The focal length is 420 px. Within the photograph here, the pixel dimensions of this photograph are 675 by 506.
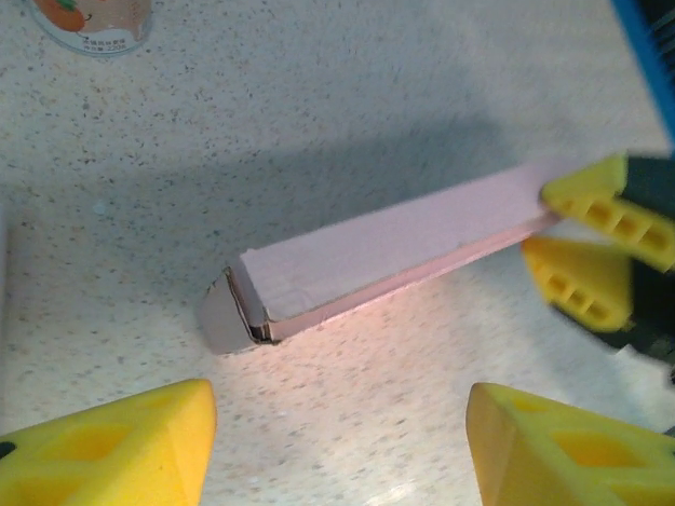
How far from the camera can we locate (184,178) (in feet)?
0.934

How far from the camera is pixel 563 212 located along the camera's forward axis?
0.675 ft

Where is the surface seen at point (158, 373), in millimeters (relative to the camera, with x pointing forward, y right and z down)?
(249, -107, 72)

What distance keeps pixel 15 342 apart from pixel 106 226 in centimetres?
8.0

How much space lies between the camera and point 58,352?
233 mm

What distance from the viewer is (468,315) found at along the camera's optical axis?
345 mm

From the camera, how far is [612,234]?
0.190 metres

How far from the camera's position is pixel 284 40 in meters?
0.345

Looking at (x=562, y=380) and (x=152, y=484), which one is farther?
(x=562, y=380)

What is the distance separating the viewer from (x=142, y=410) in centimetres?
7.5

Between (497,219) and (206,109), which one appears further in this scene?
(206,109)

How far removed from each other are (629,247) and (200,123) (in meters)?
0.270

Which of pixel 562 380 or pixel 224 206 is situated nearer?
pixel 224 206

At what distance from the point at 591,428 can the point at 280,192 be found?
26.5 centimetres

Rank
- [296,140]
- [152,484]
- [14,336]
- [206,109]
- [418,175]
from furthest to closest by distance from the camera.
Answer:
[418,175] > [296,140] > [206,109] > [14,336] > [152,484]

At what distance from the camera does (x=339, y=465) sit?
10.86 inches

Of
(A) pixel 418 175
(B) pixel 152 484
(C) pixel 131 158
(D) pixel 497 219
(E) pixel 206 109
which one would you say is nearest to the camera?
(B) pixel 152 484

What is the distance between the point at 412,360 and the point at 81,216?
244 millimetres

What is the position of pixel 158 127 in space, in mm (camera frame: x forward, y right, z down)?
(287, -123, -86)

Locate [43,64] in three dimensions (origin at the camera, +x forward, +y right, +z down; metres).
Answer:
(0.269, -0.191, -0.123)

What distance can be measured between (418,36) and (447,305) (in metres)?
0.264

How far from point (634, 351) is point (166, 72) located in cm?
33.7

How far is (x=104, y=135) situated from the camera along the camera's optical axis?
0.892 ft
